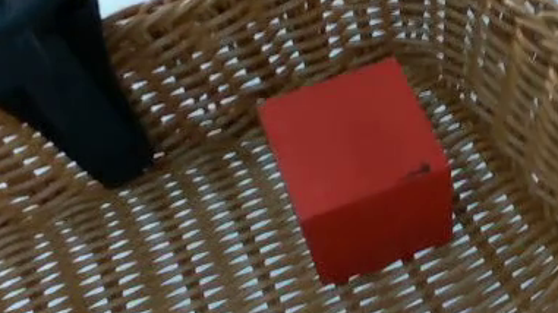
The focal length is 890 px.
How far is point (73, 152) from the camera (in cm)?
31.6
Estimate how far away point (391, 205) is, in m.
0.291
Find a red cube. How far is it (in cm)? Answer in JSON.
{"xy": [359, 167], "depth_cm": 28.5}
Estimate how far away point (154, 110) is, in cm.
33.7
